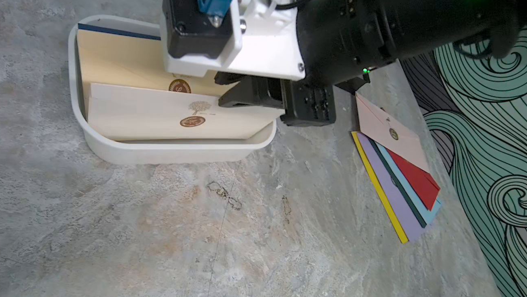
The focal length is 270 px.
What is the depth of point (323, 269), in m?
0.40
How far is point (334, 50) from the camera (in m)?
0.19
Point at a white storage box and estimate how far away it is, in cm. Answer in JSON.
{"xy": [109, 150], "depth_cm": 28.0}
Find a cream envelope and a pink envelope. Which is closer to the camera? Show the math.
Cream envelope: at (128, 112), depth ≈ 26.1 cm
Pink envelope: at (380, 126), depth ≈ 60.0 cm
Depths: 26.1 < 60.0
Answer: cream envelope
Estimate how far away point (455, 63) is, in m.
0.71
